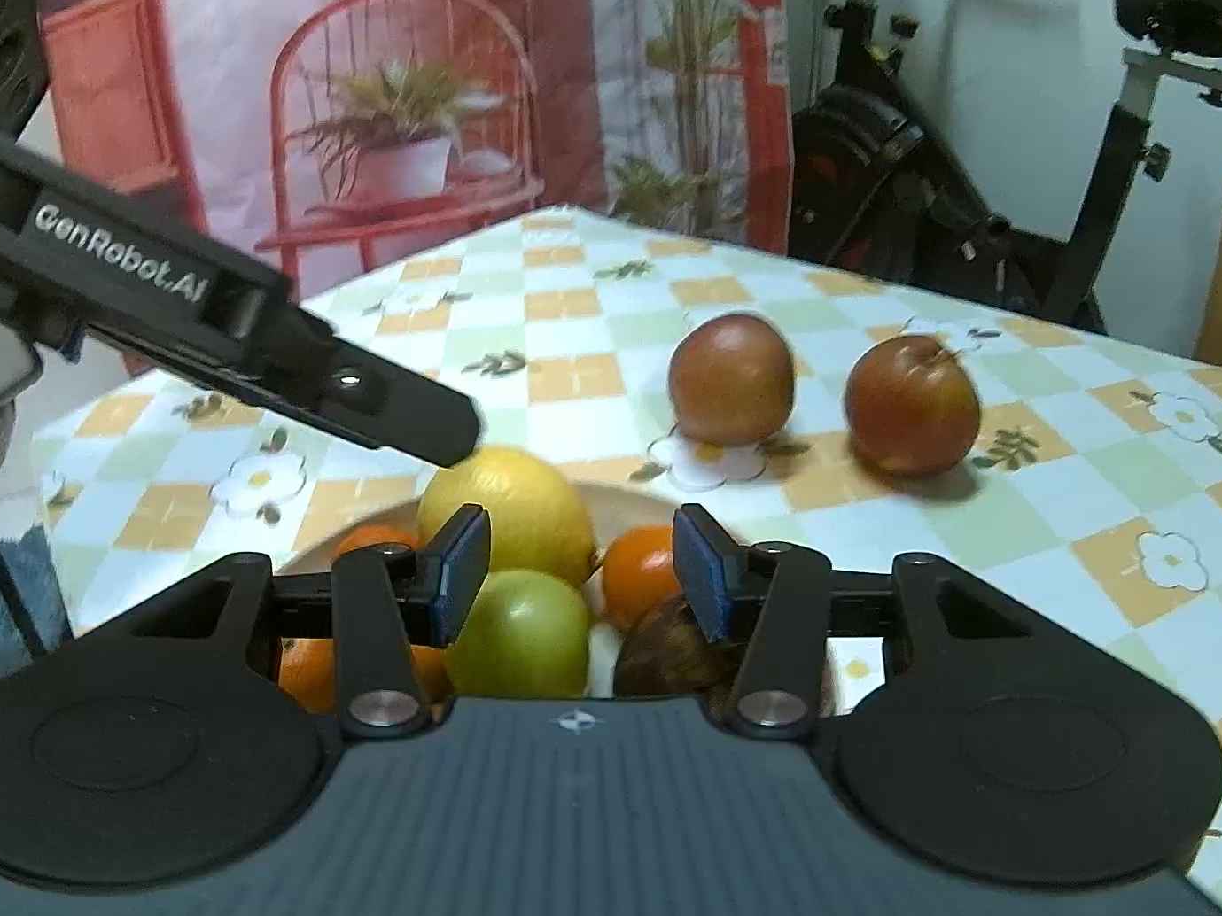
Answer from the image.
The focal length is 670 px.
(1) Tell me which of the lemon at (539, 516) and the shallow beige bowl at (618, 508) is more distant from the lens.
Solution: The shallow beige bowl
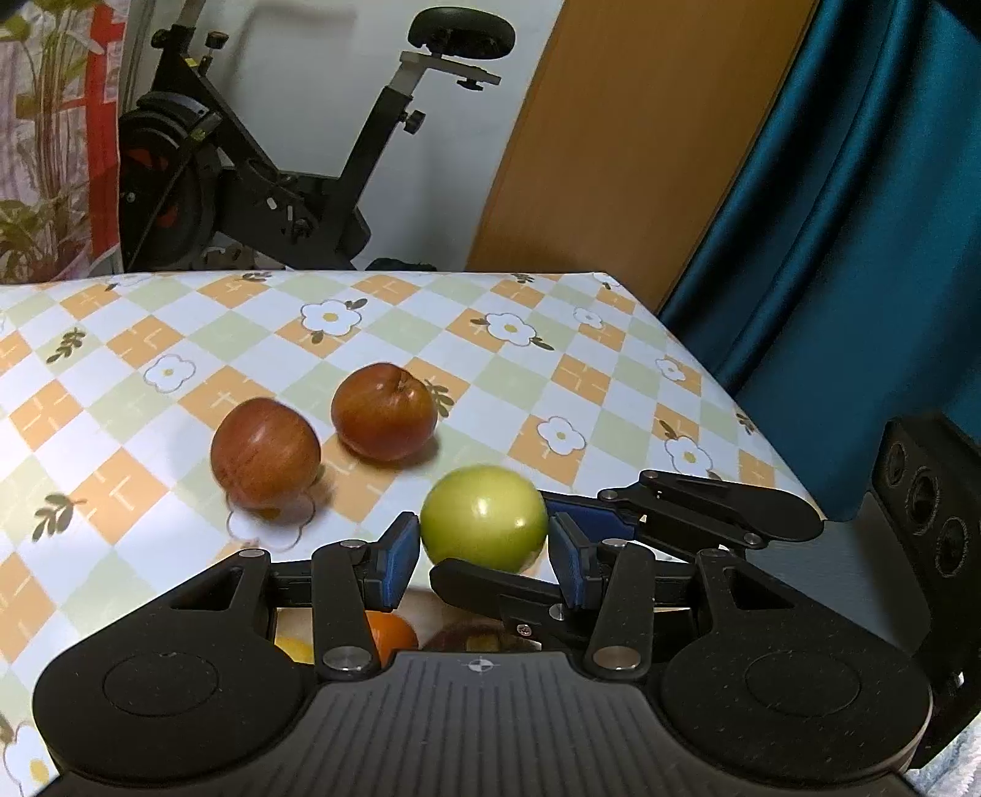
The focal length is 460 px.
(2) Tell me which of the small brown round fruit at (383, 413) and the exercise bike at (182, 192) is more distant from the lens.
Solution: The exercise bike
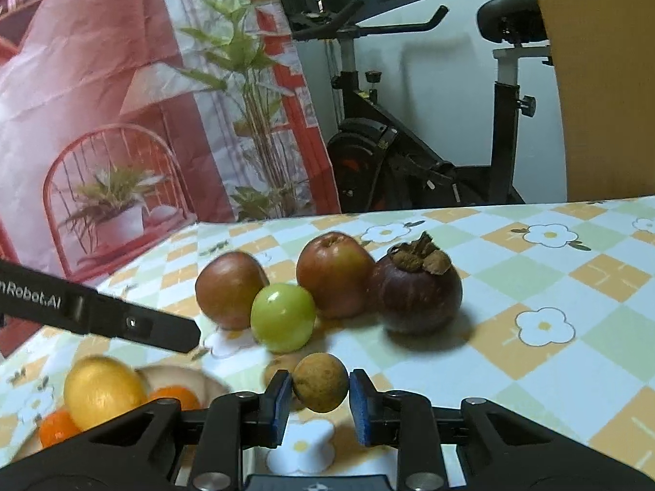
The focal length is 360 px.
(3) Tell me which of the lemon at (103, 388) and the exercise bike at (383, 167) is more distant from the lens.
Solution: The exercise bike
